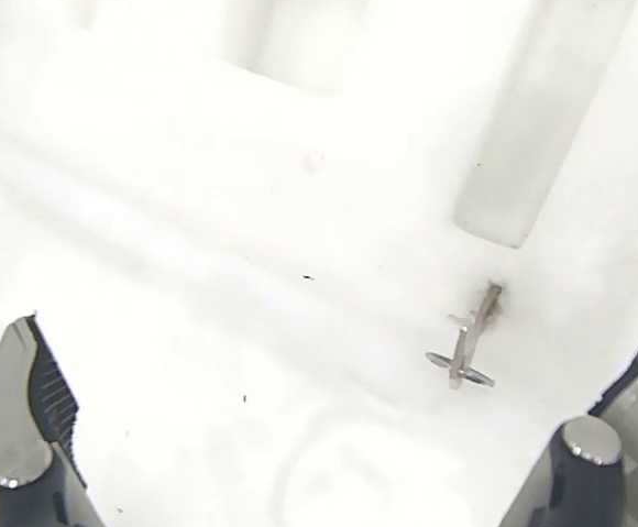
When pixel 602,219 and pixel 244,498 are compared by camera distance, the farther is pixel 244,498.
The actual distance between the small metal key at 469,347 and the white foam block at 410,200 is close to 48 mm.
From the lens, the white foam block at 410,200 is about 164 mm away.
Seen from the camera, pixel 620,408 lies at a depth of 83 mm.
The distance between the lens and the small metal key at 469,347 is 157 mm.
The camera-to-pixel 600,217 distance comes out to 141 mm.
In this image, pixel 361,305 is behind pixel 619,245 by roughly 35 mm.
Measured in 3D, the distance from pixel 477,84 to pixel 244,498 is 203 mm.
